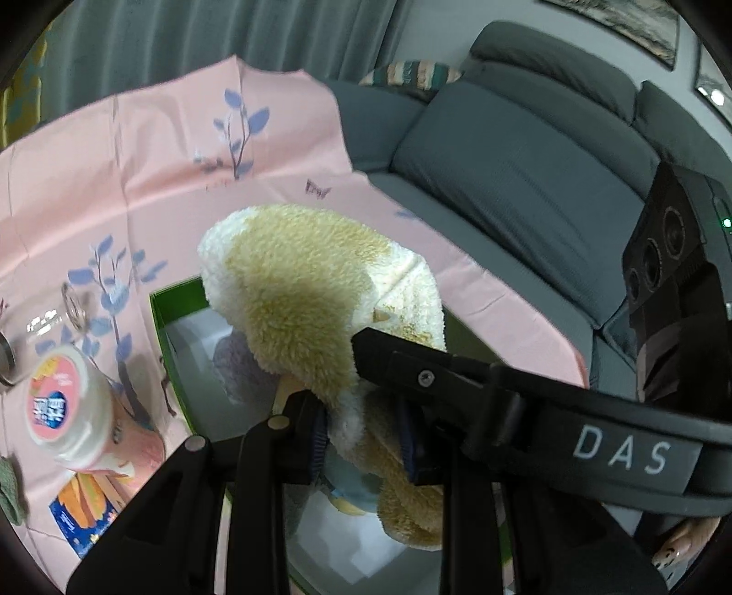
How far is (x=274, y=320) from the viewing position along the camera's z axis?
85 millimetres

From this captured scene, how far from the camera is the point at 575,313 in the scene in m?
0.475

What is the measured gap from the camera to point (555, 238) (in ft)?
1.539

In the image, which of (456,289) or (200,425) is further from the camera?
(456,289)

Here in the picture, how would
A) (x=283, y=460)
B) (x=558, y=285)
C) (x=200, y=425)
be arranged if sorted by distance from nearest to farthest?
(x=283, y=460), (x=200, y=425), (x=558, y=285)

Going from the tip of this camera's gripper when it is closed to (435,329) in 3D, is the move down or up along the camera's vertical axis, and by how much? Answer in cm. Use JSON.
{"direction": "up", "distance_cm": 2.1}

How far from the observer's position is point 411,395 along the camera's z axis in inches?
2.86

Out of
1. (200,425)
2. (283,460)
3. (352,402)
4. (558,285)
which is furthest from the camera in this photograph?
(558,285)

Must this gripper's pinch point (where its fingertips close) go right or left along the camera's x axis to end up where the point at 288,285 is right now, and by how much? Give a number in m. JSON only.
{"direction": "left", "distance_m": 0.025}

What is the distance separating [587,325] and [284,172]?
0.710 m

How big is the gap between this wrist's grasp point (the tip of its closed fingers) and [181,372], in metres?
0.163

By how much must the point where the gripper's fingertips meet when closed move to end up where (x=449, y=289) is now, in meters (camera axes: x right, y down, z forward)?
(0.114, -0.048, 0.242)

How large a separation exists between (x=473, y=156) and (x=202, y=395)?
65.4 centimetres

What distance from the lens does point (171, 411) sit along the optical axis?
0.165 metres

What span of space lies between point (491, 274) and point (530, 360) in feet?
0.569

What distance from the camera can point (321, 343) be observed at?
0.087 metres

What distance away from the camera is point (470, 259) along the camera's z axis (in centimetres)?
45.7

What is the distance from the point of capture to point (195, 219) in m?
0.327

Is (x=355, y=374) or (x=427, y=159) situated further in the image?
(x=427, y=159)

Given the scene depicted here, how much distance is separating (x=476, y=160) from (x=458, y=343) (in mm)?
504

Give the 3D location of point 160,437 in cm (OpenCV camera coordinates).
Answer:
(-15.2, 10.2, 14.6)

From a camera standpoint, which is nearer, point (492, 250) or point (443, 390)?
point (443, 390)

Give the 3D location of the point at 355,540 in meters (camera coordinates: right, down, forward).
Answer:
(-0.008, 0.161, 0.135)

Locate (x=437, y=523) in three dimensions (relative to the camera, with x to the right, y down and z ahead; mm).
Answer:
(25, 79, 73)

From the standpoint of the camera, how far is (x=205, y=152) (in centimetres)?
37.3

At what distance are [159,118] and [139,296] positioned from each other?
338mm

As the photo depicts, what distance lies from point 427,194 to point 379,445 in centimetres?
64.8
